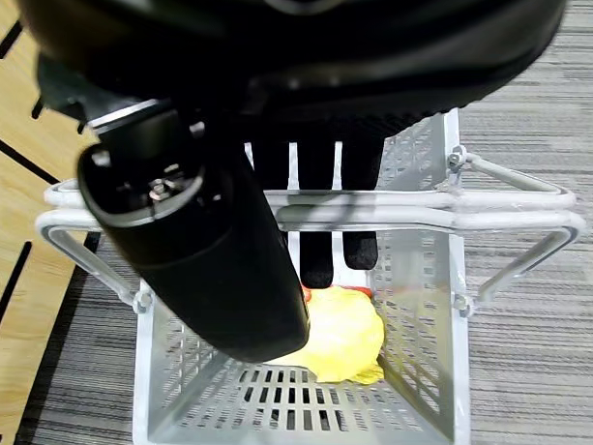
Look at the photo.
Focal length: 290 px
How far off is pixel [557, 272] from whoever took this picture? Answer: In this image, the depth of pixel [557, 272] is roughly 22.6 in.
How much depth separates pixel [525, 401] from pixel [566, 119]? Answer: Compared with pixel [525, 401], pixel [566, 119] is farther from the lens by 9.5 in.
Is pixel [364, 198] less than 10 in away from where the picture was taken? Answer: Yes
